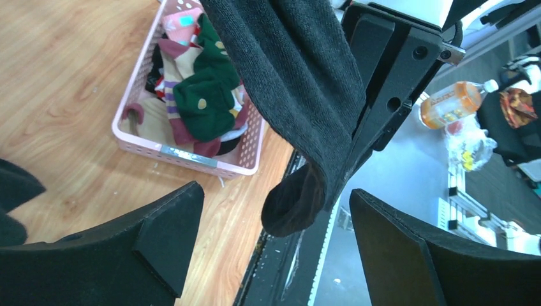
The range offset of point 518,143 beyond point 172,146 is 1.640 m.
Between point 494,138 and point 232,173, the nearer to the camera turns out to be point 232,173.
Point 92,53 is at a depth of 0.446 m.
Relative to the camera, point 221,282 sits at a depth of 0.433 m.
